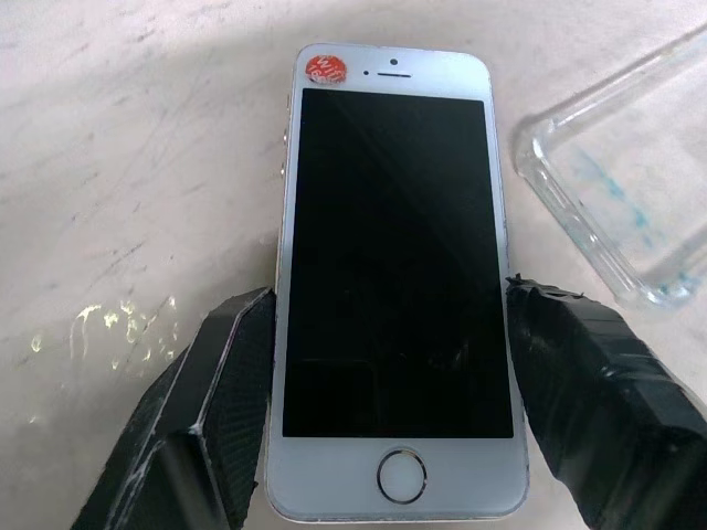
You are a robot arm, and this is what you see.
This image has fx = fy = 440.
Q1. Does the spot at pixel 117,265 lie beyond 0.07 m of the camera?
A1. yep

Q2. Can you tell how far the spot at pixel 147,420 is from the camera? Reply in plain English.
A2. Depth: 0.061 m.

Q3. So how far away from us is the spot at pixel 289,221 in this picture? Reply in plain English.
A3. 0.103 m or so.

